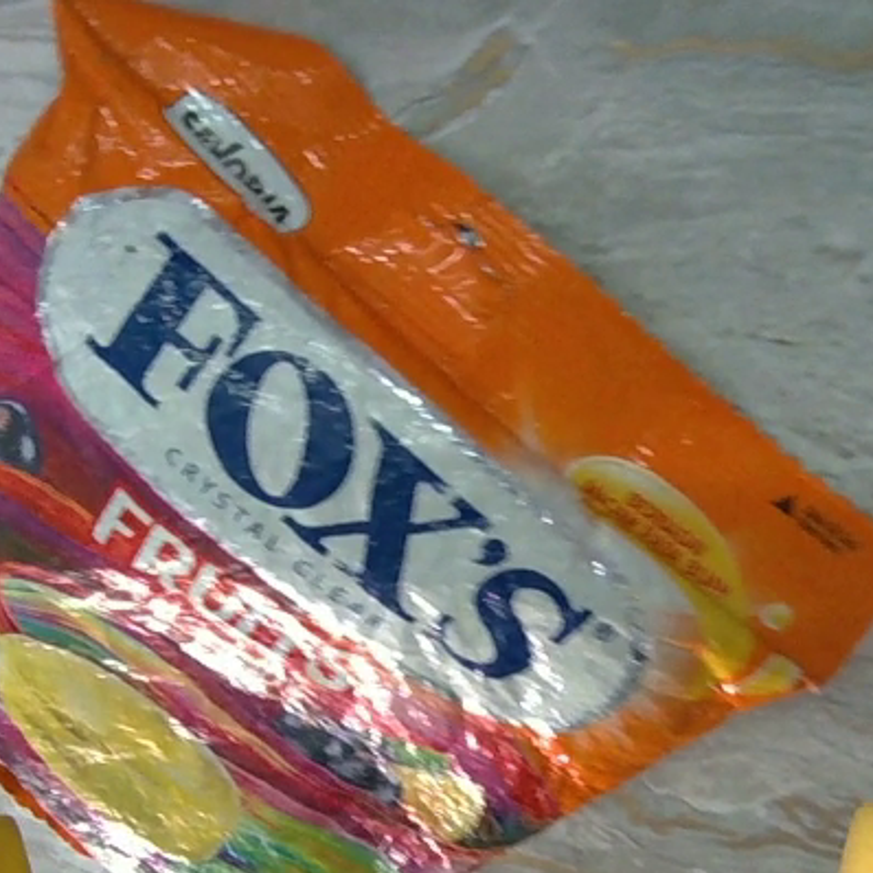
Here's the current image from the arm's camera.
In the direction the gripper is pointing, would moving 2.1 cm leave the fingertips short of the red-orange snack packet?
Answer:
Yes
is the red-orange snack packet right of the gripper?
Answer:
No
